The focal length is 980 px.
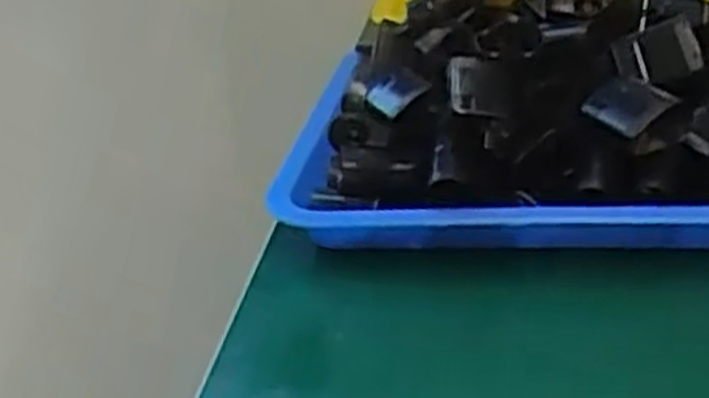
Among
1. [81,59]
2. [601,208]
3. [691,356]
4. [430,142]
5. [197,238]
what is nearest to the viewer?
[691,356]

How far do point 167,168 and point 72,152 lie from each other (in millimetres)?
164

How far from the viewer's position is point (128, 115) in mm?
1243

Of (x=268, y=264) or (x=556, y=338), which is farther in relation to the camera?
(x=268, y=264)

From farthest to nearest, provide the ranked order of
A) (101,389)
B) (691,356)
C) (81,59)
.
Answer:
(101,389) > (81,59) > (691,356)

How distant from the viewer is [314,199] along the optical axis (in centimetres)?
52.3

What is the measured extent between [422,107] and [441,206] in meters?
0.08

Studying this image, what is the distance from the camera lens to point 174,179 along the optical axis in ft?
4.07

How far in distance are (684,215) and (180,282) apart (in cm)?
94.9

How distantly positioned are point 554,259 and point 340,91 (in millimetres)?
191

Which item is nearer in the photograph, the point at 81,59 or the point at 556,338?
the point at 556,338

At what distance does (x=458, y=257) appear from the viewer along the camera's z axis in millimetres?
515

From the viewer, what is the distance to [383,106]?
58.5 cm

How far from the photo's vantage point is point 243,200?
3.932 ft

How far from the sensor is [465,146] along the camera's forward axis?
522 millimetres

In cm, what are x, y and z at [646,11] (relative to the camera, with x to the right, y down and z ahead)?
(17.5, -11.2, 59.1)

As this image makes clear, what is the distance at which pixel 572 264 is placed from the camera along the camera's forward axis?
0.50m

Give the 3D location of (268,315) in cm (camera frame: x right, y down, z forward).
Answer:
(-4.2, 5.7, 47.9)

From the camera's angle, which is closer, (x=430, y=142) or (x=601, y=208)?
(x=601, y=208)

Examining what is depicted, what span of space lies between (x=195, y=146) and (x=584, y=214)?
0.80 metres

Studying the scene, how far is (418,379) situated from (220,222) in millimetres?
821

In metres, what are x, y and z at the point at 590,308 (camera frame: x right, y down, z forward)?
(0.110, 0.051, 0.457)

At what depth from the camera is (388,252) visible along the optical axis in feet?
1.72
